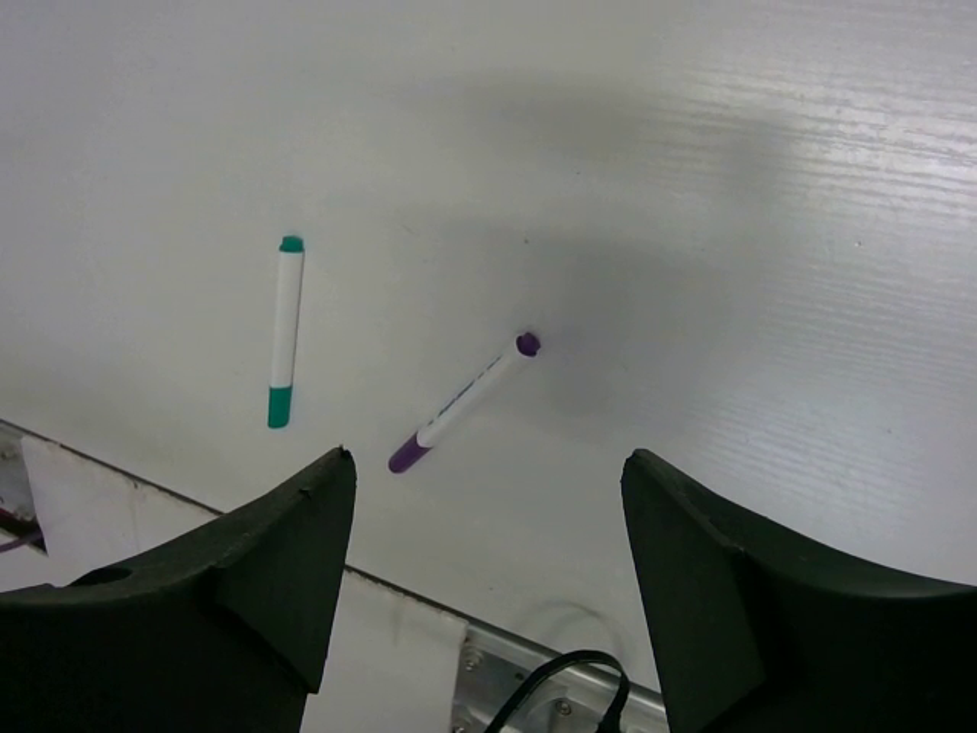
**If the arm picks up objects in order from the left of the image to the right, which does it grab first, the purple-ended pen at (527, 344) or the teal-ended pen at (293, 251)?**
the teal-ended pen

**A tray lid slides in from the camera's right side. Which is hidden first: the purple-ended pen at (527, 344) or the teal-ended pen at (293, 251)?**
the purple-ended pen

